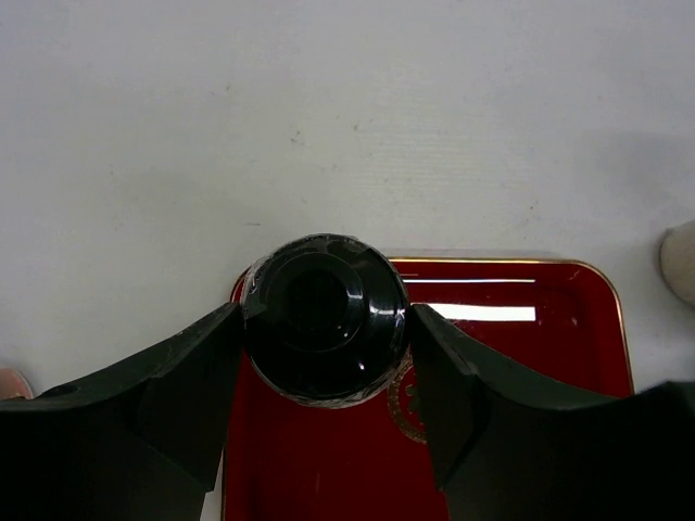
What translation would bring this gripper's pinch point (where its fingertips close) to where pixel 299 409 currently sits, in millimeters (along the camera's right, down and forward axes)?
(-19, 67, 97)

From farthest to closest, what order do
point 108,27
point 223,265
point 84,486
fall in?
point 108,27
point 223,265
point 84,486

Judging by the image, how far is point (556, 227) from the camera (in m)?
0.292

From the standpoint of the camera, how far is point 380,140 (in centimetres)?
29.3

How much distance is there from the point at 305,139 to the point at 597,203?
0.696ft

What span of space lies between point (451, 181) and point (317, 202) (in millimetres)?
94

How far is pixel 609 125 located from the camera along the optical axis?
1.037 ft

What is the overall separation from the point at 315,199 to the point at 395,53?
0.131 meters

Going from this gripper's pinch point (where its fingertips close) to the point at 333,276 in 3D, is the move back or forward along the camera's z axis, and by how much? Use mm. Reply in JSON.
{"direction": "back", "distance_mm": 24}

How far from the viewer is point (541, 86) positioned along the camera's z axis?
31.8 centimetres

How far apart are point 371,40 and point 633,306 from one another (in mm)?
264

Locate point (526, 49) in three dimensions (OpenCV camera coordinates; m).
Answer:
(0.144, -0.168, 0.324)

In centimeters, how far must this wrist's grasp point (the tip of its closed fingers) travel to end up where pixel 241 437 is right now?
12.6

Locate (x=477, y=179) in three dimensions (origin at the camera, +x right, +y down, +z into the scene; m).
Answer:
(0.096, -0.061, 0.294)

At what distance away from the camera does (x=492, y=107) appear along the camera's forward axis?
309mm

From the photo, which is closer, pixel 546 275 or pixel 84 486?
pixel 84 486

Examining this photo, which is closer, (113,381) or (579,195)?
(113,381)

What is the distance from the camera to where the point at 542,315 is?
27.5 cm

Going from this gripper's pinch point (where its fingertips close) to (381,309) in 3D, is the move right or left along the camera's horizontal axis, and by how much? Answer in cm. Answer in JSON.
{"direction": "right", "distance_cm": 1.8}

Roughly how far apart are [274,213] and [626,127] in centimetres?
27.2

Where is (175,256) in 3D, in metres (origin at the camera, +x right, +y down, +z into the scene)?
(-0.101, -0.006, 0.261)

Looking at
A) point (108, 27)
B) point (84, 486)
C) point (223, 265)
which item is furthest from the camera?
point (108, 27)

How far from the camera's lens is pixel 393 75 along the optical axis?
30.6 cm

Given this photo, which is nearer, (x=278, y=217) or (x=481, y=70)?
(x=278, y=217)

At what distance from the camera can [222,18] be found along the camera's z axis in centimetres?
30.2

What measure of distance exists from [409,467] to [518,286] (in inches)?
5.25

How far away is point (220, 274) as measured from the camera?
262 mm
